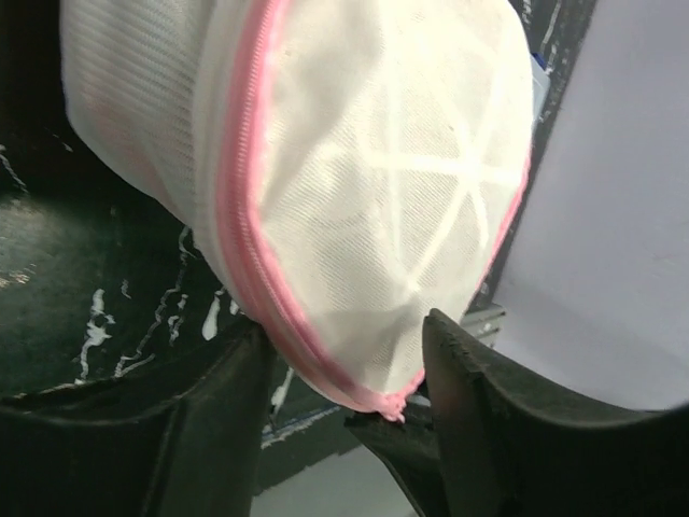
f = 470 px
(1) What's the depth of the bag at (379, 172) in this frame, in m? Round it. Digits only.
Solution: 0.12
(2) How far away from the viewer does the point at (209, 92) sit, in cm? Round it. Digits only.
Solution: 10
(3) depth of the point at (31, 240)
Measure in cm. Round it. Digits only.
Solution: 17
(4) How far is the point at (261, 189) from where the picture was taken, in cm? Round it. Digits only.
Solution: 11
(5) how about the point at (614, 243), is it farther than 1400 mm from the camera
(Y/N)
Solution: N
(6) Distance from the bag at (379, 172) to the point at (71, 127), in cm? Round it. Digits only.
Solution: 12
